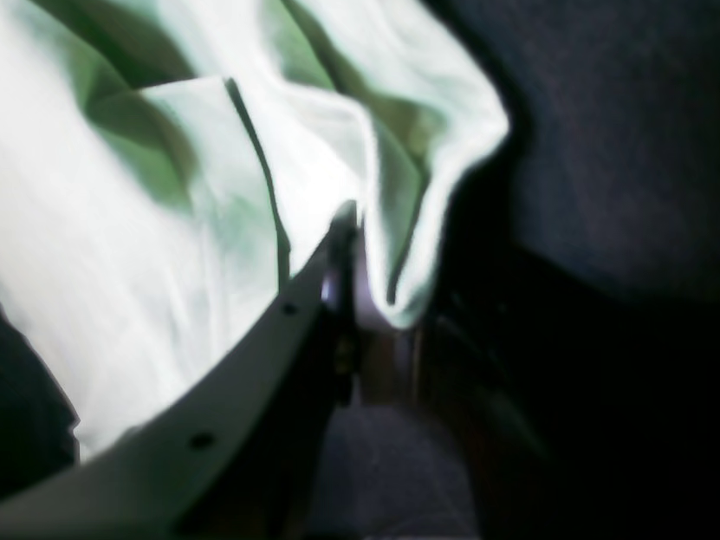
the surface at column 48, row 458 depth from viewpoint (cm):
71.0
the surface at column 56, row 435 range from camera (cm):
71.0
the surface at column 336, row 265 depth estimate (cm):
9.2
